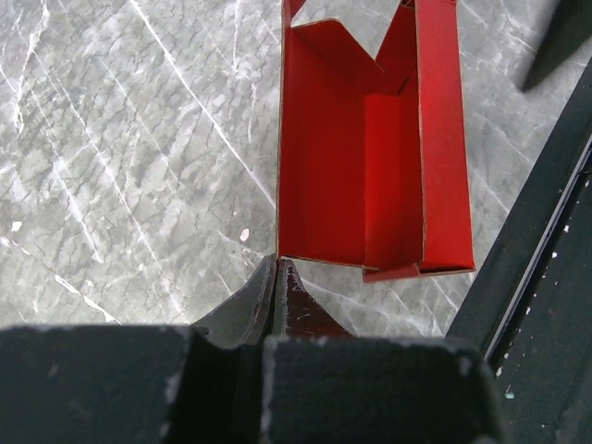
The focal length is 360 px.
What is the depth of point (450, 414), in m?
0.029
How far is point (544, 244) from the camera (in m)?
0.231
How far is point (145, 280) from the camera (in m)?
0.217
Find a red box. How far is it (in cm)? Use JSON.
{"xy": [373, 182], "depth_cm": 22.3}
